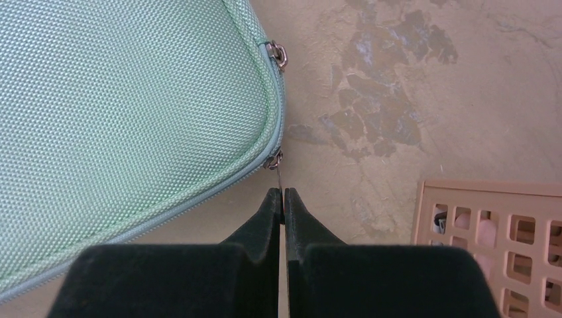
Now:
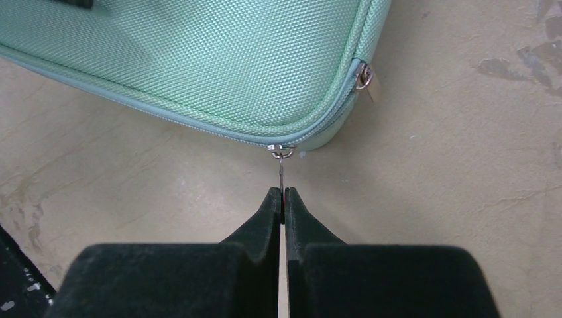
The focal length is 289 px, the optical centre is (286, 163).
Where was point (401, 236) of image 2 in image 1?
hidden
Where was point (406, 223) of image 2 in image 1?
hidden
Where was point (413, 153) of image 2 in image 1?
[232, 219]
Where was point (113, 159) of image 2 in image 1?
out of view
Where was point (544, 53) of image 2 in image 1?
[339, 121]
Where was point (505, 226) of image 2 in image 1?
hidden
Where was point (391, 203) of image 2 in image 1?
hidden
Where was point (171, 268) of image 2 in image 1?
on the gripper
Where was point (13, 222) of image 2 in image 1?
out of view
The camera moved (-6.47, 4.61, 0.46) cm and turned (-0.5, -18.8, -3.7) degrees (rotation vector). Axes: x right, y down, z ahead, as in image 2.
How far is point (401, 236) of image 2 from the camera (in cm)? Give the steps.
Same point in image 1: hidden, so can't triangulate
Depth by eye ≈ 20.9 cm
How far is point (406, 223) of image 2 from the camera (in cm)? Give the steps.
Same point in image 1: hidden, so can't triangulate
Depth by eye ≈ 20.9 cm
